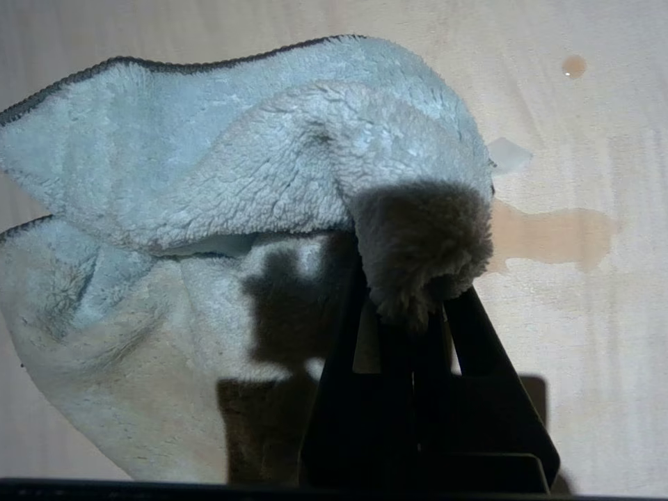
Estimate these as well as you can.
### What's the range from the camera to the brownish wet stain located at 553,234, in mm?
roughly 174 mm

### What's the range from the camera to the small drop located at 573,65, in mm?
roughly 178 mm

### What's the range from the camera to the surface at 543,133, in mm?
roughly 177 mm

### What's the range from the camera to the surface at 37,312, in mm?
roughly 157 mm

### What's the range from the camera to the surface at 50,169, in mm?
roughly 153 mm

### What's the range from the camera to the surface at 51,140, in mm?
roughly 153 mm

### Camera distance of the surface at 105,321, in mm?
roughly 159 mm

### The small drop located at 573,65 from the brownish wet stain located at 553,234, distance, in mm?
roughly 70 mm

